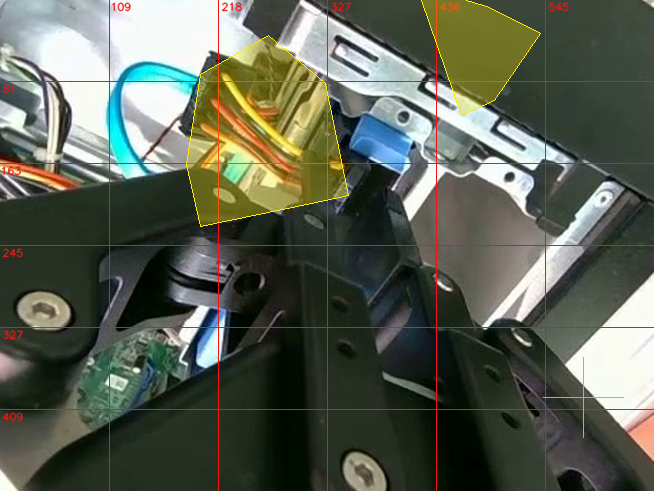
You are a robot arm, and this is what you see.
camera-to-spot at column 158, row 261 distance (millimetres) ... 103
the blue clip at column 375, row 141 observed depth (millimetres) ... 150
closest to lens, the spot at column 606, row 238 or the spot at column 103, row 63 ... spot at column 606, row 238
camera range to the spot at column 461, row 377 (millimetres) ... 94
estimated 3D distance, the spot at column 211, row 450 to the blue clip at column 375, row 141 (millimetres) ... 101
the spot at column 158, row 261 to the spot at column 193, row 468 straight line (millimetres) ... 48
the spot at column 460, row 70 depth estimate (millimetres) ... 130
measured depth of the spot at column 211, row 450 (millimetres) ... 67
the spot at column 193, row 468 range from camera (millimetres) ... 64
